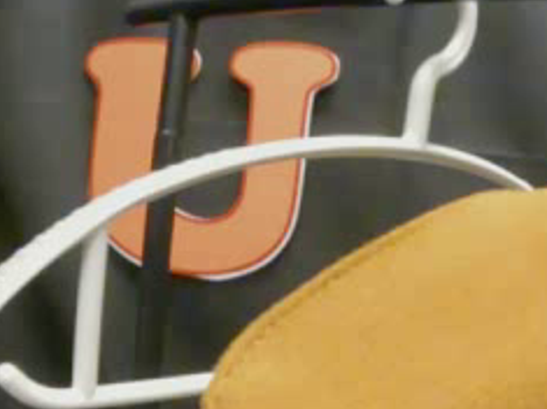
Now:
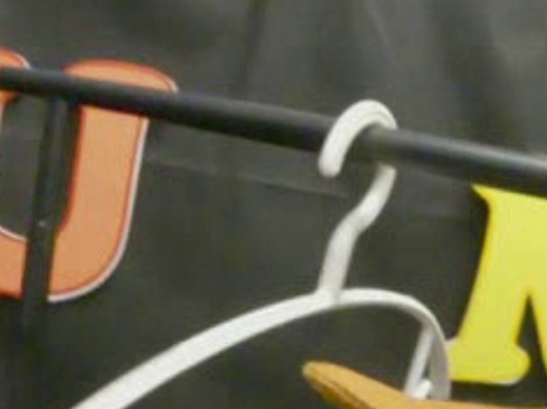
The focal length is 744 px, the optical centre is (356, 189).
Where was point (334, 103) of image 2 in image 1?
[499, 63]
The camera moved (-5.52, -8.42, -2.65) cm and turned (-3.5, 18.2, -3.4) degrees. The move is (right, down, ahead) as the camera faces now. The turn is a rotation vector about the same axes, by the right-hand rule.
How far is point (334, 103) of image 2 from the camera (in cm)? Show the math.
Match in image 1: (499, 63)
Lens distortion: too large to triangulate
Estimated depth: about 73.0 cm
